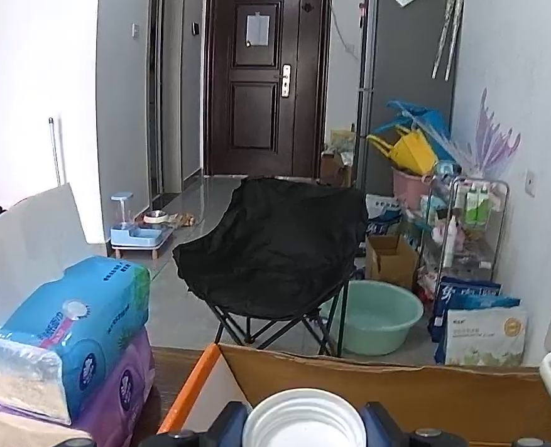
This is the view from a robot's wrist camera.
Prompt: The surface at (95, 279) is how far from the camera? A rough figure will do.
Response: 31 cm

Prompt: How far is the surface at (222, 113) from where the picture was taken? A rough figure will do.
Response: 446 cm

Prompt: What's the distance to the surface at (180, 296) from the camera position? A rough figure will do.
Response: 216 cm

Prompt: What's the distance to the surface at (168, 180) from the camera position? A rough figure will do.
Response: 379 cm

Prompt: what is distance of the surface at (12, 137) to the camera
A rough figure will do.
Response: 240 cm

